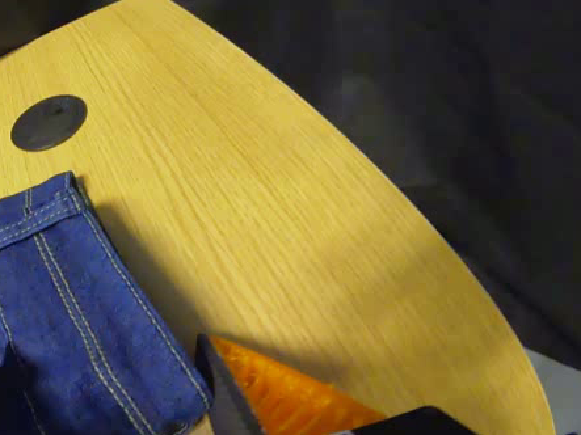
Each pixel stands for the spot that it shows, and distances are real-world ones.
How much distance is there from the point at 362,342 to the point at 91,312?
0.339 feet

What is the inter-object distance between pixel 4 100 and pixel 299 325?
24.4 centimetres

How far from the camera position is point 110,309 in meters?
0.14

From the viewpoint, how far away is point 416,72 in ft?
1.61

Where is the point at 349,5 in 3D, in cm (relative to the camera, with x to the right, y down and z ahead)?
(9.1, -25.3, 41.8)

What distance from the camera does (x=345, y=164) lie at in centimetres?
20.0

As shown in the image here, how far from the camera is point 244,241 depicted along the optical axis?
0.578ft

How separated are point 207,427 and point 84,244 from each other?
9.4 centimetres

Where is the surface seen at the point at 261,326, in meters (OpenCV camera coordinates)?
(-0.008, 0.047, 0.157)

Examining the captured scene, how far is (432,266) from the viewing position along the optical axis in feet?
0.57

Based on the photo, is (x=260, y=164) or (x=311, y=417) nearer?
(x=311, y=417)

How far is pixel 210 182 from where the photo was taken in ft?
0.63

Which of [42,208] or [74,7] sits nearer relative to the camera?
[42,208]

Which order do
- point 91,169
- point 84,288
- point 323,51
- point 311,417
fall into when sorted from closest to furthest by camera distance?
1. point 311,417
2. point 84,288
3. point 91,169
4. point 323,51

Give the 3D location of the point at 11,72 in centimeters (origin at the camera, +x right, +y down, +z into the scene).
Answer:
(-19.5, -12.3, 23.7)

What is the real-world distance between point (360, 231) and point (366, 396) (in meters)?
0.08

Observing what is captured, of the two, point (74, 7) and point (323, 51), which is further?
point (323, 51)

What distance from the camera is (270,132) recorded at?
0.685 feet

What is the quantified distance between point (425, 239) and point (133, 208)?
134 millimetres

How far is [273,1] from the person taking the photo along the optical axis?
0.37m

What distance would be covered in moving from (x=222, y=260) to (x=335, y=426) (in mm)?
96

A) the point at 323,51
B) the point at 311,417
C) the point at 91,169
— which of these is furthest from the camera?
the point at 323,51

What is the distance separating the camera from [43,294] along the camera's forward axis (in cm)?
13.6
